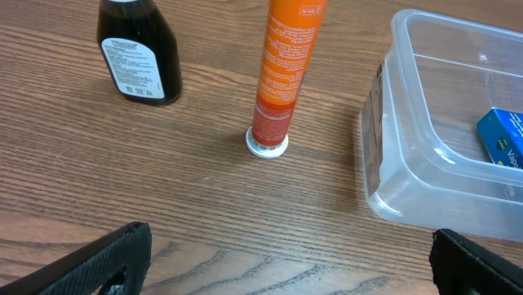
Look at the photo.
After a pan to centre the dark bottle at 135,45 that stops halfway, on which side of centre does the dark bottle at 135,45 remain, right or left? left
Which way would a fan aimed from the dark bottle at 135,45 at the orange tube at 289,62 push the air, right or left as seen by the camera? right
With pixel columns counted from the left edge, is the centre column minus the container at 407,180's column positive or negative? negative
